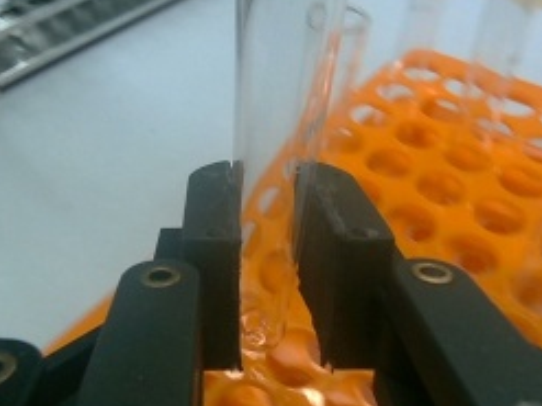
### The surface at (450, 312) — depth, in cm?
6.7 centimetres

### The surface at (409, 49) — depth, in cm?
21.7 centimetres

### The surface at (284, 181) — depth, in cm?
8.0 centimetres

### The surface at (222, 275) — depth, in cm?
7.8 centimetres

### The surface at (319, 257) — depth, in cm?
8.5 centimetres

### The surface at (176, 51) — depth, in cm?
35.1 centimetres

